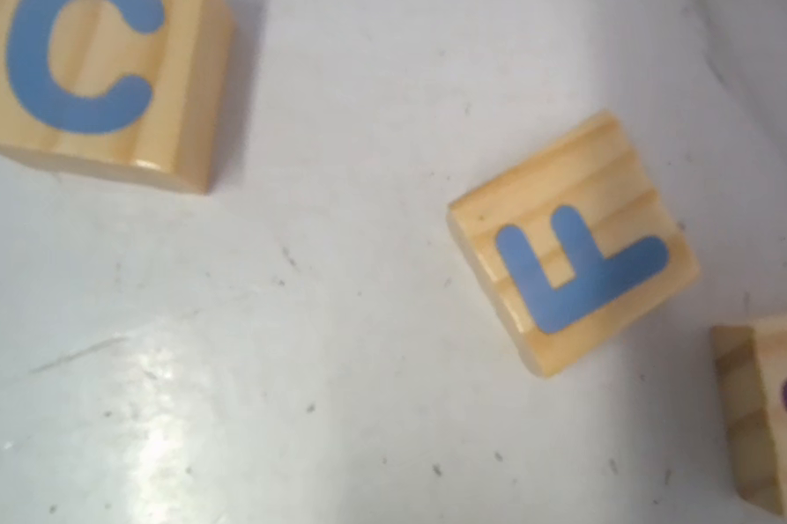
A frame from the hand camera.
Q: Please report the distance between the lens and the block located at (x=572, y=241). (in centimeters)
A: 9.1 cm
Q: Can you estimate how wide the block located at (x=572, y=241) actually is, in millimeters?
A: 31 mm
